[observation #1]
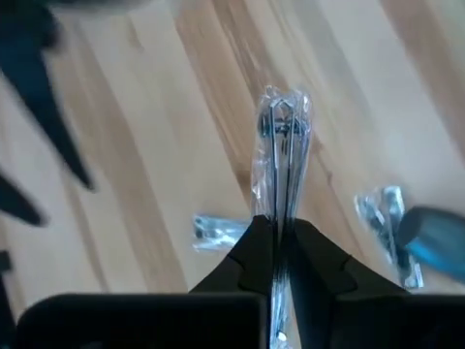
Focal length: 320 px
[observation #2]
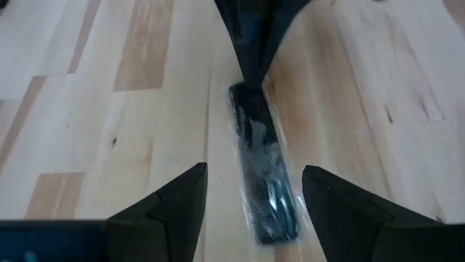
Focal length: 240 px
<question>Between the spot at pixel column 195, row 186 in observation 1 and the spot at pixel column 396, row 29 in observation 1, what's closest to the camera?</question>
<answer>The spot at pixel column 396, row 29 in observation 1</answer>
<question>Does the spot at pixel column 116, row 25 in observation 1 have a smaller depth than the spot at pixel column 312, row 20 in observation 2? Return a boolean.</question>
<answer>False</answer>
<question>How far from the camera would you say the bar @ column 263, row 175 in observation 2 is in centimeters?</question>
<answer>16.5 cm</answer>
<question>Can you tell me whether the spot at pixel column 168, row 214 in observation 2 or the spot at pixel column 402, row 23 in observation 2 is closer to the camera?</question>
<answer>The spot at pixel column 168, row 214 in observation 2</answer>
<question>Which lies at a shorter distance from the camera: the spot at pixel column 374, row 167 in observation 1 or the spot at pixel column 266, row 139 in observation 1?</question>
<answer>The spot at pixel column 266, row 139 in observation 1</answer>
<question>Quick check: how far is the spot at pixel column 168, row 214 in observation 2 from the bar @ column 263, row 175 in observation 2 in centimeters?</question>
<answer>11.1 cm</answer>
